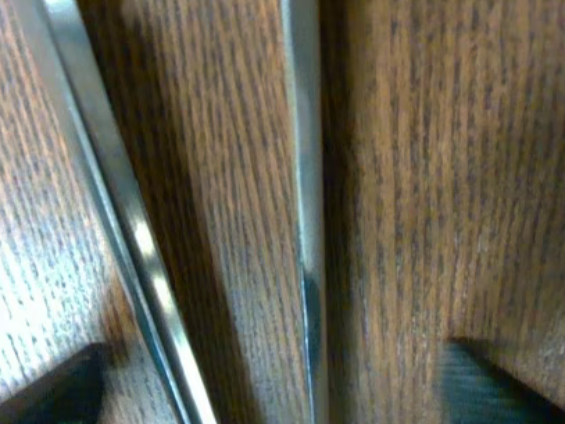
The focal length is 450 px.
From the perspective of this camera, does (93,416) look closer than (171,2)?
No

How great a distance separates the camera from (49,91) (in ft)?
0.234

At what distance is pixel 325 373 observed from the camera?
0.098 metres

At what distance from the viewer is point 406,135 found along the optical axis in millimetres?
74

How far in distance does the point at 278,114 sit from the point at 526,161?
43 mm

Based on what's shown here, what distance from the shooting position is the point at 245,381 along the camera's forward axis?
10.1cm

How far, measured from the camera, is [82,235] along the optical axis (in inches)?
3.32

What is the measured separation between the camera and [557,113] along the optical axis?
72 millimetres

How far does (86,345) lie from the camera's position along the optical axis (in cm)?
9.0

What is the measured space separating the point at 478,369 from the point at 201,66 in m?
0.070

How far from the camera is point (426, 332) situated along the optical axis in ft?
0.307

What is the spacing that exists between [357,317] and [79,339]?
0.194 feet

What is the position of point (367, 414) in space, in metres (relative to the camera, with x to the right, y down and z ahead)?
(0.020, 0.047, 0.105)

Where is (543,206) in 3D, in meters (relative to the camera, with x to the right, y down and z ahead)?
(0.046, -0.001, 0.080)

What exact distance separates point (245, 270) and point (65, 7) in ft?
0.174

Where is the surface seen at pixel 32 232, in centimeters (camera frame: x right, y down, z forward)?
(-4.7, 0.4, 8.4)

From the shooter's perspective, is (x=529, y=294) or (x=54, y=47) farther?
(x=529, y=294)

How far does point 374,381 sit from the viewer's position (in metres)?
0.100

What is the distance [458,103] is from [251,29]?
3.5cm
